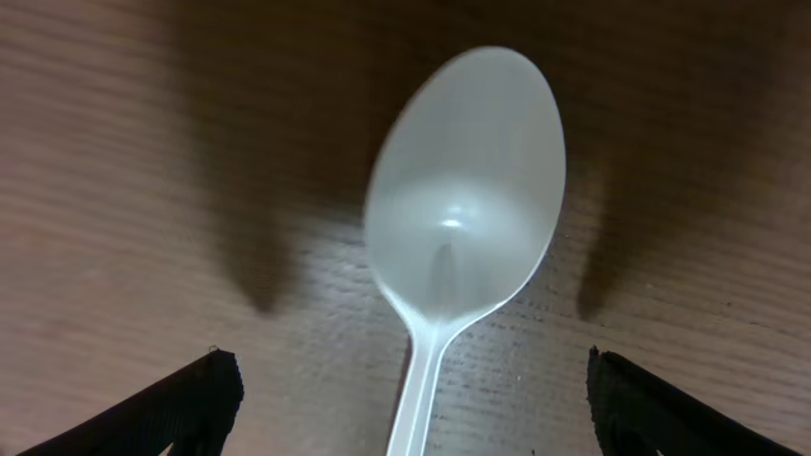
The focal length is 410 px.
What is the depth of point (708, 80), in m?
0.079
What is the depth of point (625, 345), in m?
0.109
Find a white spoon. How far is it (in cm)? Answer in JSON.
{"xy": [465, 190], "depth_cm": 8.2}
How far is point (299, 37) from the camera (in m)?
0.079
